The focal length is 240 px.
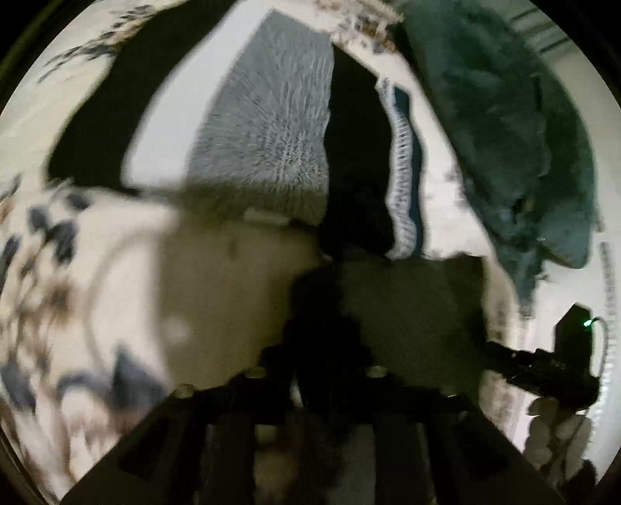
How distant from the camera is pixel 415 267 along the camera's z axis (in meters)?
0.203

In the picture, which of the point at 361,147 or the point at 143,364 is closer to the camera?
the point at 143,364

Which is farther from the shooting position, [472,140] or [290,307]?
[472,140]

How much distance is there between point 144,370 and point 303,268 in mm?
133

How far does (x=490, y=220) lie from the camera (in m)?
0.325

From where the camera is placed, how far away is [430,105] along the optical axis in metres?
0.306

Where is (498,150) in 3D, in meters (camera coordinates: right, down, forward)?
(0.299, -0.180, 0.261)

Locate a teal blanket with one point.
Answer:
[512,132]

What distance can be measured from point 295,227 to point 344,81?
14.9cm

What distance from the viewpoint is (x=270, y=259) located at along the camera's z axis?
0.163 meters

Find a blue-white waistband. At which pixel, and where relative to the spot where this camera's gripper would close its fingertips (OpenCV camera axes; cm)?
(402,171), offset (8.1, -11.6, 6.0)

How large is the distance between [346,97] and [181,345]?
22.7cm

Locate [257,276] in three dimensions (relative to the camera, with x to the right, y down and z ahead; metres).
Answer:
(-0.036, 0.009, 0.157)

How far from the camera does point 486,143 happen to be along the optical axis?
0.265 metres

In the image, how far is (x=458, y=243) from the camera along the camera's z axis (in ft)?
0.906

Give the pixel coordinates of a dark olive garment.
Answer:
(414,317)

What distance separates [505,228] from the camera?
329 millimetres

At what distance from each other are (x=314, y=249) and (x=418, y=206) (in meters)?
0.108

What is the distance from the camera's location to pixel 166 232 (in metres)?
0.132

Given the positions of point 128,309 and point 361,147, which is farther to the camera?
point 361,147
